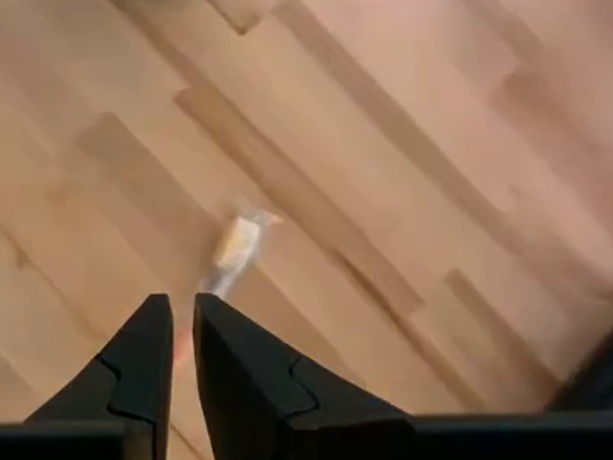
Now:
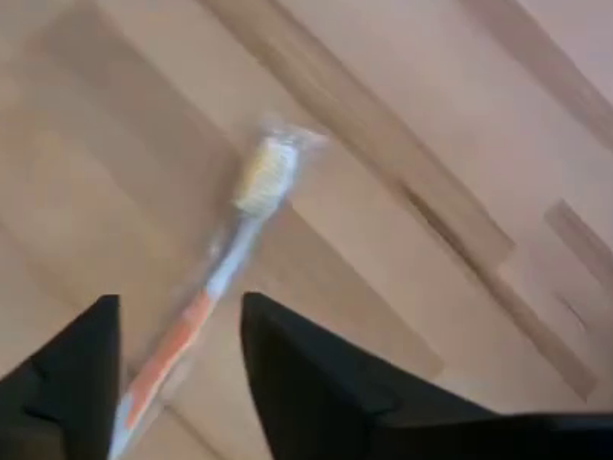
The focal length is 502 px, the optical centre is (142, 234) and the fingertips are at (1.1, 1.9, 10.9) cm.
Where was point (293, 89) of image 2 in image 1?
[259, 182]
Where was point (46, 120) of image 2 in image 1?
[78, 198]
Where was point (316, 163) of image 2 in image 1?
[275, 235]
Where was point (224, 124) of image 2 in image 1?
[207, 206]
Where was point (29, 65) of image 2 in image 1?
[68, 159]
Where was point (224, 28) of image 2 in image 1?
[210, 137]
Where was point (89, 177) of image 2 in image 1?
[108, 239]
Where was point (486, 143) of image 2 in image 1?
[400, 225]
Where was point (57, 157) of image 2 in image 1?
[85, 224]
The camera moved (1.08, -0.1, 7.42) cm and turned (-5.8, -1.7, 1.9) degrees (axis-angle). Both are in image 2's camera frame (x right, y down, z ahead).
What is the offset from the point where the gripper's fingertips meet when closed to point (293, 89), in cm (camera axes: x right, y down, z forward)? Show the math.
Same point in image 1: (259, 182)
Lens distortion: small
Corrected for the turn = (259, 182) rotated by (5.8, 1.7, -1.9) degrees = (274, 125)
Disparity in y = 125 - 89 = 36 px
Pixels from centre = 125 - 234 = -109 px
Depth = (focal length * move down - pixels from centre * move ahead) / disparity = (502 * (-0.1) - (-109) * 7.42) / 36 = (-50.2 - (-808.78)) / 36 = 758.58 / 36 = 21.1 cm
Right of the camera = (x - centre x) * depth / focal length = (293 - 142) * 21.1 / 502 = 6.3 cm
Down from the camera = (y - centre y) * depth / focal length = (89 - 234) * 21.1 / 502 = -6.1 cm
From the fingertips = (right, down, depth) - fingertips = (6.3, -6.1, 21.1) - (1.1, 1.9, 10.9) = (5.2, -8.0, 10.2) cm
Between the fingers? no
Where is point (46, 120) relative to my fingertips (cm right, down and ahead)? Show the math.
Same point in image 1: (78, 198)
Lens distortion: small
Corrected for the turn = (78, 198) rotated by (5.8, 1.7, -1.9) degrees = (90, 149)
Disparity in x = 90 - 46 = 44 px
Pixels from centre = 90 - 142 = -52 px
Depth = (focal length * move right - pixels from centre * move ahead) / disparity = (502 * 1.08 - (-52) * 7.42) / 44 = (542.16 - (-385.84)) / 44 = 928 / 44 = 21.1 cm
Right of the camera = (x - centre x) * depth / focal length = (46 - 142) * 21.1 / 502 = -4.0 cm
Down from the camera = (y - centre y) * depth / focal length = (120 - 234) * 21.1 / 502 = -4.8 cm
From the fingertips = (right, down, depth) - fingertips = (-4.0, -4.8, 21.1) - (1.1, 1.9, 10.9) = (-5.1, -6.7, 10.2) cm
Between the fingers? no
